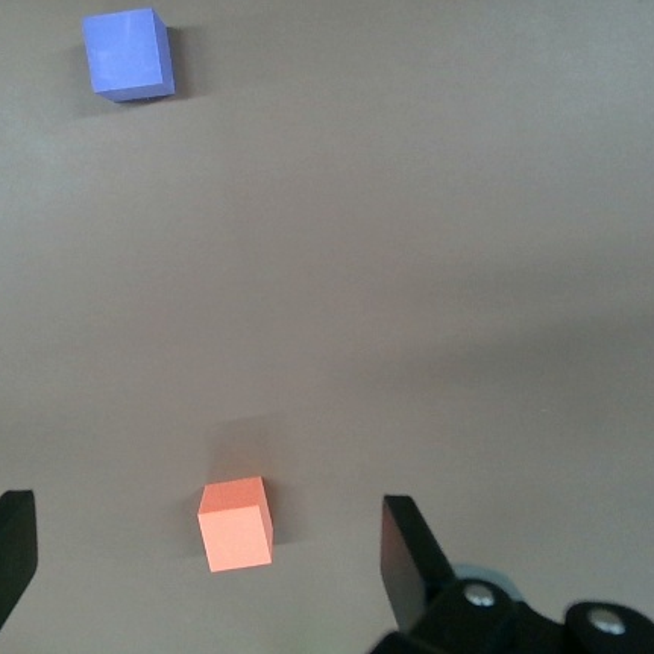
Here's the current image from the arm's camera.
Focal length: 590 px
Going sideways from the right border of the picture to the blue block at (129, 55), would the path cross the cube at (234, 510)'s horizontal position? yes
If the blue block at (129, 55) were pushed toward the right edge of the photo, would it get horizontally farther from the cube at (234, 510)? no
